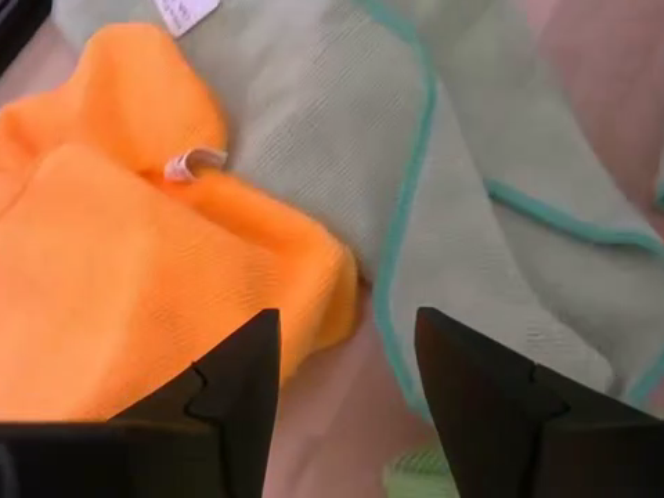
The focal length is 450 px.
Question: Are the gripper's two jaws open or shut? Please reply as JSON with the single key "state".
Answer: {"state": "open"}

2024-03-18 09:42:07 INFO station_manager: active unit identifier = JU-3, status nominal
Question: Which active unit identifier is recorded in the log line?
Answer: The active unit identifier recorded in the log line is JU-3.

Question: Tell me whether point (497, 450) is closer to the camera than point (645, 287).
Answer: yes

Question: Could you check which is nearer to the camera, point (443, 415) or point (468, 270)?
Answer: point (443, 415)

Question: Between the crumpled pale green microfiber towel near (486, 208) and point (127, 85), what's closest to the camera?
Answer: crumpled pale green microfiber towel near (486, 208)

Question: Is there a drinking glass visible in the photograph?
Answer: No, there is no drinking glass visible in the photograph.

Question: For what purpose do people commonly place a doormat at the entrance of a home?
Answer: People commonly place a doormat at the entrance so that dirt and moisture may be wiped from shoes before entering.

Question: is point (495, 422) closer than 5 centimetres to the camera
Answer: no

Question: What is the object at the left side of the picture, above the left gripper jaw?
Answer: An orange cloth

